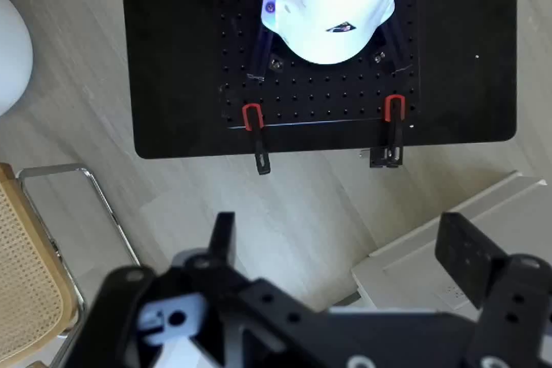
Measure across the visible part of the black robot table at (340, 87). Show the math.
Actual span ≈ 60.4 cm
Edges: (130, 87), (516, 87)
Span in pixels = 516 - 130 = 386 px
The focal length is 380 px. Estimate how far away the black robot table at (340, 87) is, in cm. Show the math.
Depth = focal length × actual span / span in pixels = 380 × 60.4 / 386 = 59.5 cm
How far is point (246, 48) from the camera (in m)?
0.580
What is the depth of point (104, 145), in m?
1.363
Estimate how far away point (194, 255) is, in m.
0.117
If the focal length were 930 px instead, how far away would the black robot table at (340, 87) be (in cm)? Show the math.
Depth = focal length × actual span / span in pixels = 930 × 60.4 / 386 = 145.5 cm
